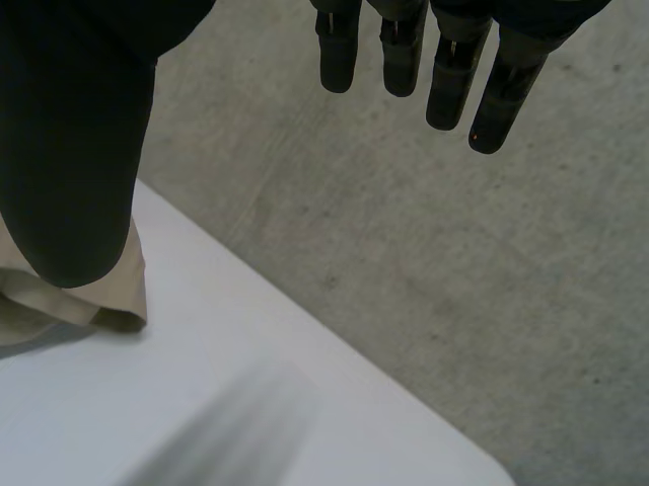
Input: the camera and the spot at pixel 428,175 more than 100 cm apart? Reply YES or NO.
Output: NO.
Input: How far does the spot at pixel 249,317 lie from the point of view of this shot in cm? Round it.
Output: 61 cm.
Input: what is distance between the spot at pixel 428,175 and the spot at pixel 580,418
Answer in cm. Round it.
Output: 46 cm.
